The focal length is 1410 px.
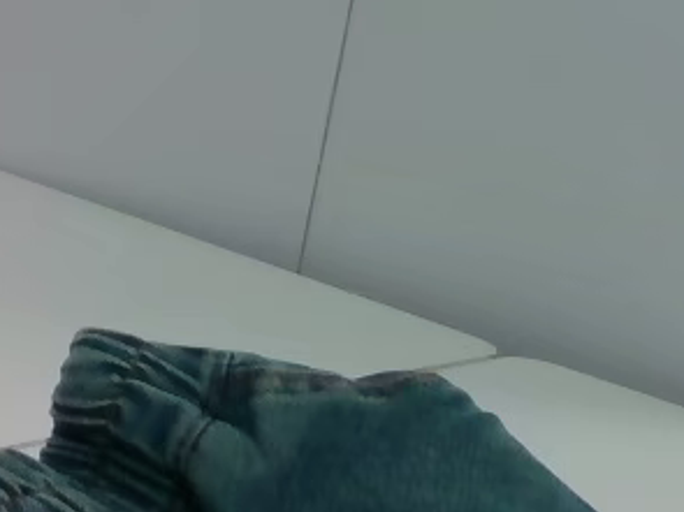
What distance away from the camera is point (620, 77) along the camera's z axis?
0.892 m

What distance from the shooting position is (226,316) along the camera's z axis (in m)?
0.820

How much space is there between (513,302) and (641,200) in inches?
4.26

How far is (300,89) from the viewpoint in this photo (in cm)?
101.2

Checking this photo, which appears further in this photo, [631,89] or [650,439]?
[631,89]

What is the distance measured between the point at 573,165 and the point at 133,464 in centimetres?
58.6

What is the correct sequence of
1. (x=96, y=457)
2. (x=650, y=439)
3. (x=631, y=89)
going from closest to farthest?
(x=96, y=457)
(x=650, y=439)
(x=631, y=89)

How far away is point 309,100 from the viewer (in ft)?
3.306

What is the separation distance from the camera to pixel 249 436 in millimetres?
373

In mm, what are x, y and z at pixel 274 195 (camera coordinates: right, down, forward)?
(-49, -44, 1024)

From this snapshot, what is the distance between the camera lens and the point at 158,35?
1.071 metres

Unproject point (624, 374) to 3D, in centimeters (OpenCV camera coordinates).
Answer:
(17.8, 7.5, 89.3)

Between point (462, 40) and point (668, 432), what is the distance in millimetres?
311

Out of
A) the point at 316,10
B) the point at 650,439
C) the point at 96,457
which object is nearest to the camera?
the point at 96,457

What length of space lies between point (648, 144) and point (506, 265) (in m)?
0.122

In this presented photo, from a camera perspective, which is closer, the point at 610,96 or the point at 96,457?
the point at 96,457

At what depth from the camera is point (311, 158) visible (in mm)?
1008

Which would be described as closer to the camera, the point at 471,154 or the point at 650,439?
the point at 650,439

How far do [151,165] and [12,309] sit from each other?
34.9 centimetres

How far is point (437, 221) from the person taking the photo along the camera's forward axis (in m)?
0.958

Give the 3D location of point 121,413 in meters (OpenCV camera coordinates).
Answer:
(-0.058, 0.042, 0.373)

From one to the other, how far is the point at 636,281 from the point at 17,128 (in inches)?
20.72

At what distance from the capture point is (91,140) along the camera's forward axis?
43.50 inches
